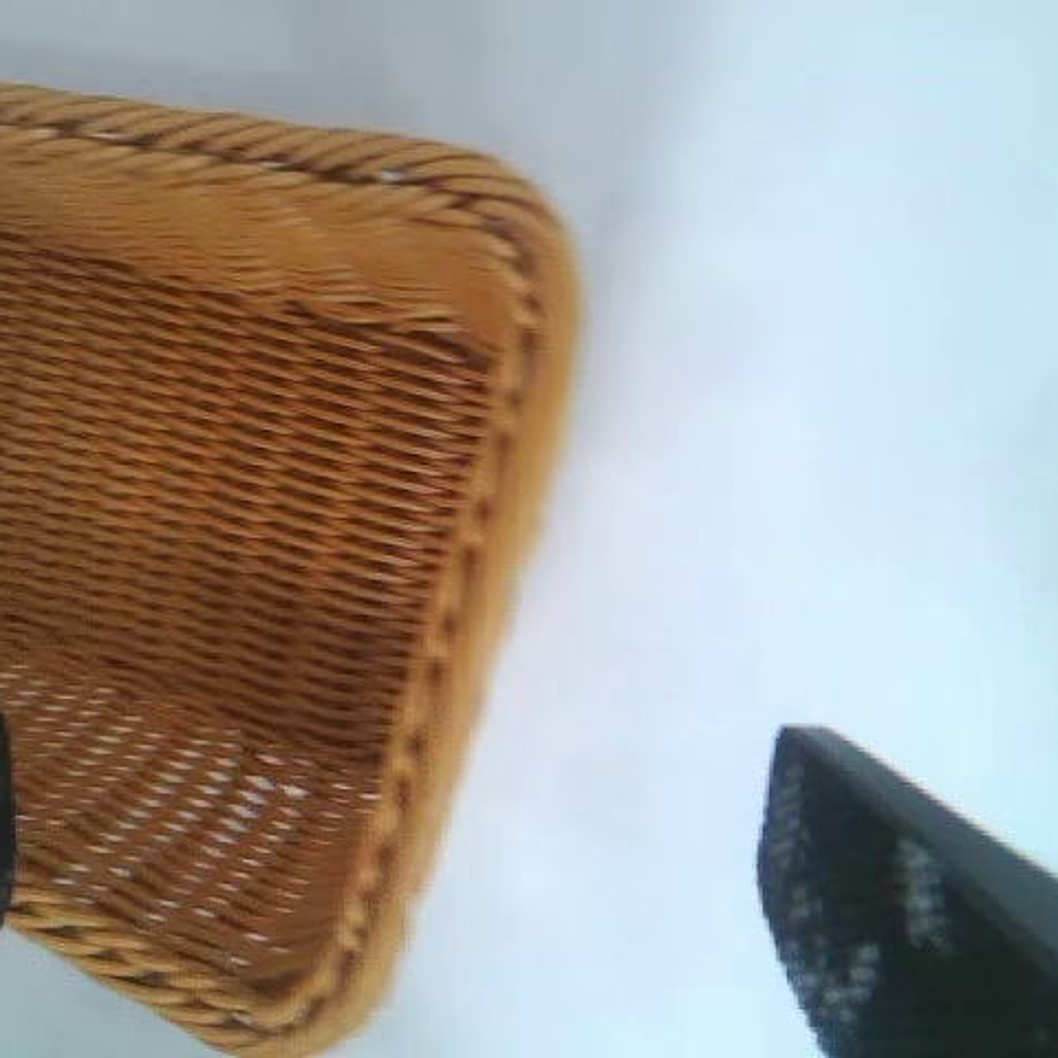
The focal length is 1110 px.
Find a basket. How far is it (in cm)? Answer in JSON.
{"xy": [120, 424], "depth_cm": 35.3}
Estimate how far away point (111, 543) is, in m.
0.358
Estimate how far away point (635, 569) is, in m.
0.291
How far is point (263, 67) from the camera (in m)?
0.329
